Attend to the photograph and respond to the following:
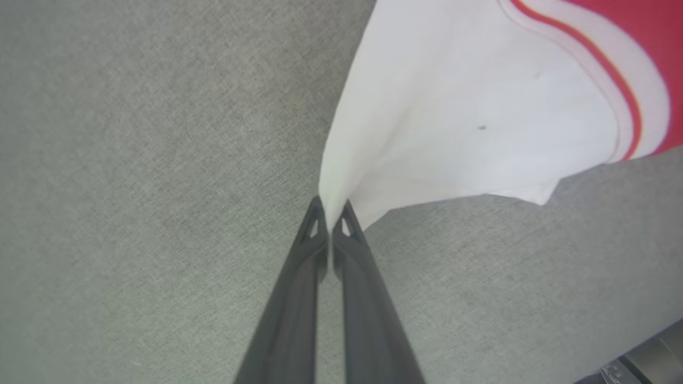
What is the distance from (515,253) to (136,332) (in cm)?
24.1

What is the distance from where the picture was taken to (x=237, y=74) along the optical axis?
13.0 centimetres

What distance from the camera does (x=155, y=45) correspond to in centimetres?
13.1

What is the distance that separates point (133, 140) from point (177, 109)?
0.033 meters

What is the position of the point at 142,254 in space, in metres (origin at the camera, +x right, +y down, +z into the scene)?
(-0.119, 0.042, 0.152)

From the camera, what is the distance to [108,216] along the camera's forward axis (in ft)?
0.489

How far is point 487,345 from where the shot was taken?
16.0 centimetres

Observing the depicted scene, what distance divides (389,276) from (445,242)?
3.6cm

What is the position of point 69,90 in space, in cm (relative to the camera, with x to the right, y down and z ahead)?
(-15.4, -5.3, 13.9)

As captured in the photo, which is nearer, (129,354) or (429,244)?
(429,244)

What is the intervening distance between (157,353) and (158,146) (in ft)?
0.456

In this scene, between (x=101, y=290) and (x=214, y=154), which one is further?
(x=101, y=290)

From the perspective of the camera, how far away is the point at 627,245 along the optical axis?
14.3 cm

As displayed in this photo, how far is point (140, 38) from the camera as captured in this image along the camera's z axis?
0.429 feet

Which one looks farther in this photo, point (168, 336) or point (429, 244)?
point (168, 336)

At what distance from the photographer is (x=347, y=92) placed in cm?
12.5

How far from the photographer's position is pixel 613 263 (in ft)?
0.479

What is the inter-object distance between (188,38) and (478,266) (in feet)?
0.645

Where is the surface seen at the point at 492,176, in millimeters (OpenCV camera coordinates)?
(80, -4, 135)

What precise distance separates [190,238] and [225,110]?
7.6 cm

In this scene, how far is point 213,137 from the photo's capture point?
13.6 cm
